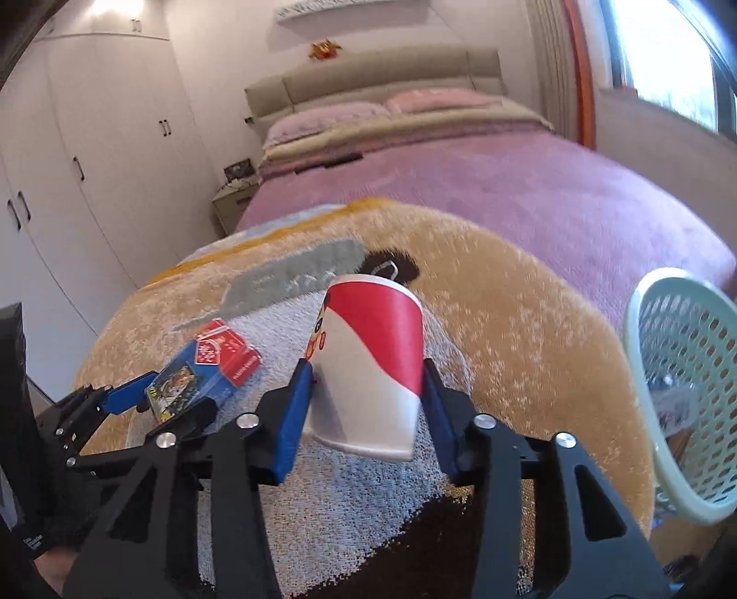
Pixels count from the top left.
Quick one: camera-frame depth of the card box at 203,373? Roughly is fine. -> about 15 cm
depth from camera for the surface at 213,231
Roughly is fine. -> about 185 cm
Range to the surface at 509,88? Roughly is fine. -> about 164 cm
